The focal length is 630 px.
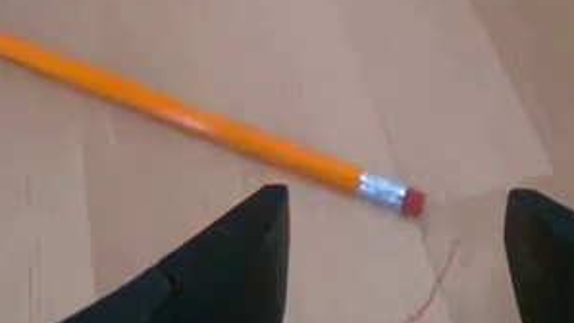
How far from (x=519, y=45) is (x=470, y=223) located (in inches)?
2.72

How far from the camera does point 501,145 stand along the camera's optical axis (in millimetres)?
189

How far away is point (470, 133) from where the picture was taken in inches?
7.52

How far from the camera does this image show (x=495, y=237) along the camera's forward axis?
17.5cm

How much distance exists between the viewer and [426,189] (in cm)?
18.4

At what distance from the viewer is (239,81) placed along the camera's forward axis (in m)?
0.206

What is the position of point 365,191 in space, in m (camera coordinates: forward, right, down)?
(0.183, 0.023, 0.009)

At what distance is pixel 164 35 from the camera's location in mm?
216

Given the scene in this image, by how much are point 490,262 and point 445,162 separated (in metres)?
0.033

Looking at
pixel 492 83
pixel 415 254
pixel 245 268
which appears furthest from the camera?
pixel 492 83

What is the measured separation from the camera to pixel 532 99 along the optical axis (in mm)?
195

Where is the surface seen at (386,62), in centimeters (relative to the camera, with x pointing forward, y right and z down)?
(20.5, 3.3, -3.3)

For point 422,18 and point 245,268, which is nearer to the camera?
point 245,268

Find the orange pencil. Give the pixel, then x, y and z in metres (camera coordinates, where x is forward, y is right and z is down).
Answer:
(155,110), at (0.200, -0.041, -0.016)

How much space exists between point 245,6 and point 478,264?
11.8cm

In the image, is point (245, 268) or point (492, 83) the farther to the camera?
point (492, 83)

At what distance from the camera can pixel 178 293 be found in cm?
7.1
